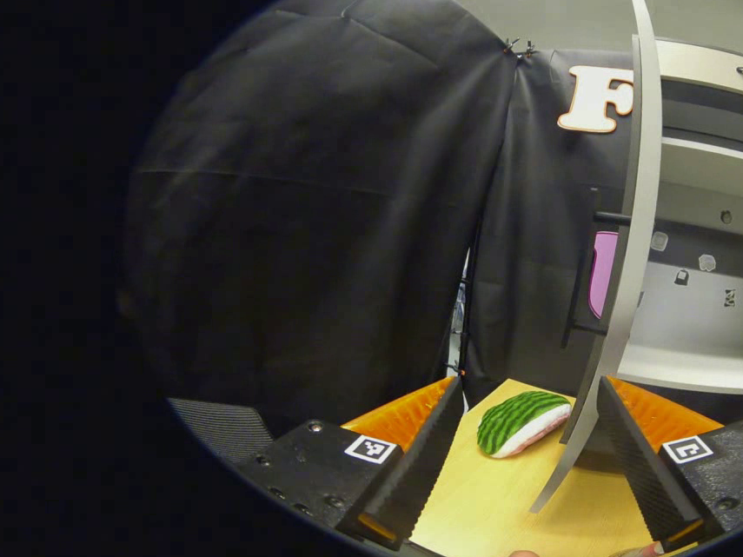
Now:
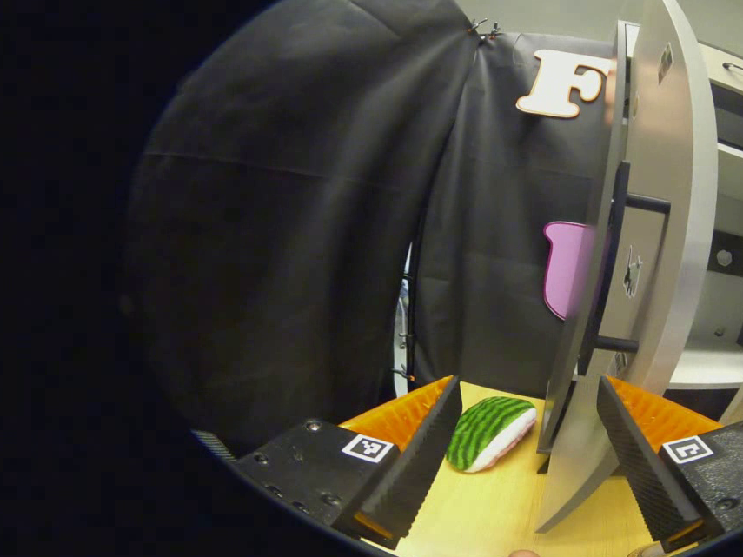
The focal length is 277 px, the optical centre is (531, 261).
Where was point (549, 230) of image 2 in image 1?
[594, 240]
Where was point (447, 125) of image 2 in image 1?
[496, 144]
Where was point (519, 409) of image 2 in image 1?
[553, 403]
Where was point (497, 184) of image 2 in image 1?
[545, 197]
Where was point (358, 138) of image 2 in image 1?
[415, 161]
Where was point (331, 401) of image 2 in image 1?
[384, 387]
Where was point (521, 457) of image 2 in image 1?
[548, 447]
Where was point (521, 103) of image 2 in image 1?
[562, 121]
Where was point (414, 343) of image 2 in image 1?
[467, 340]
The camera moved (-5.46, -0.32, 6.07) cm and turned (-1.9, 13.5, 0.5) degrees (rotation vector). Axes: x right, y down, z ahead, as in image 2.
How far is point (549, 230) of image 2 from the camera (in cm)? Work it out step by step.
Match in image 1: (594, 240)
Lens distortion: small
With the camera's turn undone = (594, 240) rotated by (1.9, -13.5, -0.5) degrees = (528, 231)
Parallax in x = 528 - 549 = -21 px
Pixels from centre = 528 - 531 = -3 px
Depth = (focal length * move right - pixels from centre * move ahead) / parallax = (277 * (-5.46) - (-3) * 6.07) / (-21) = (-1512.42 - (-18.21)) / (-21) = -1494.21 / (-21) = 71.2 cm
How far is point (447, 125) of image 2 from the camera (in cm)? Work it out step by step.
Match in image 1: (496, 144)
Lens distortion: too large to triangulate
Estimated depth: about 66.4 cm
